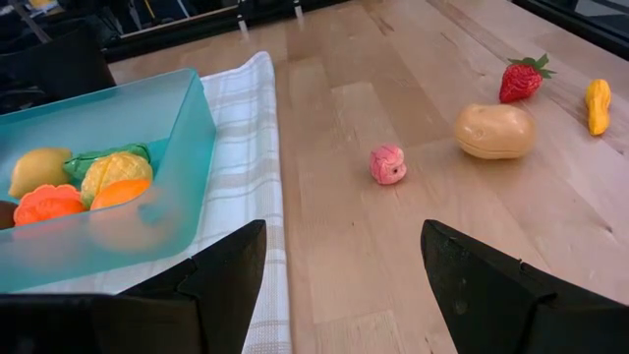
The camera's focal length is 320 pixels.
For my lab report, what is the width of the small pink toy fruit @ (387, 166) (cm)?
Approximately 2.6 centimetres
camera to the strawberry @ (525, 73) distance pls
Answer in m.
Approximately 0.274 metres
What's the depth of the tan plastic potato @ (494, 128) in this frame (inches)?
Approximately 8.8 inches
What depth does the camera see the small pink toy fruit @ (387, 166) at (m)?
Approximately 0.240 metres
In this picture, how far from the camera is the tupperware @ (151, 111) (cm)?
Approximately 34.0 centimetres
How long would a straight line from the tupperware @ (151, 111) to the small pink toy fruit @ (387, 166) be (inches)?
Approximately 10.2 inches
